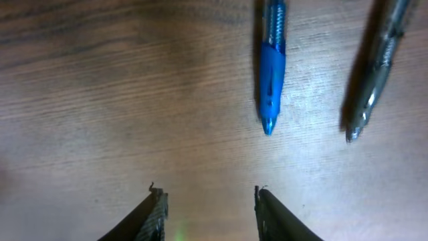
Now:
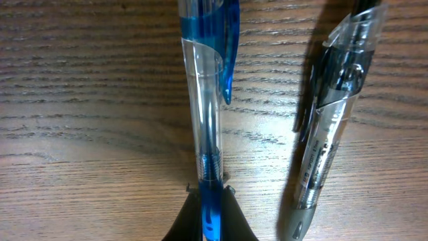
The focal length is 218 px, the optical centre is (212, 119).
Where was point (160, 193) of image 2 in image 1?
[237, 73]
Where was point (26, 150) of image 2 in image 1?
[121, 34]
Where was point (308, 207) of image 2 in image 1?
[384, 64]
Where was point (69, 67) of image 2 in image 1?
out of view
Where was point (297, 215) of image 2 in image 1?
[371, 77]
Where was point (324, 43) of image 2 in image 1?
out of view
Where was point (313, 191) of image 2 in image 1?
[392, 40]
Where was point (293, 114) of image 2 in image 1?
out of view
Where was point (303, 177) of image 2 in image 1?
[382, 27]
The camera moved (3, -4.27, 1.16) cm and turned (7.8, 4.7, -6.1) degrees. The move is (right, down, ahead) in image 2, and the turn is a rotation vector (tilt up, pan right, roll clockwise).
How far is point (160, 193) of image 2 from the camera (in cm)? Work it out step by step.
In image 1: (237, 73)
Lens distortion: small
Without the rotation = (237, 73) rotated by (-7.8, -4.7, 6.1) degrees = (222, 105)
Disparity in y = 105 - 193 = -88 px
Pixels from centre = 105 - 119 = -14 px
Depth = (focal length * move down - pixels from centre * move ahead) / disparity = (218 * (-4.27) - (-14) * 1.16) / (-88) = (-930.86 - (-16.24)) / (-88) = -914.62 / (-88) = 10.4 cm
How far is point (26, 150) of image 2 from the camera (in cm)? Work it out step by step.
In image 1: (121, 34)
Lens distortion: small
Without the rotation = (121, 34) rotated by (-7.8, -4.7, 6.1) degrees = (112, 54)
Disparity in y = 54 - 150 = -96 px
Pixels from centre = 54 - 119 = -65 px
Depth = (focal length * move down - pixels from centre * move ahead) / disparity = (218 * (-4.27) - (-65) * 1.16) / (-96) = (-930.86 - (-75.4)) / (-96) = -855.46 / (-96) = 8.9 cm
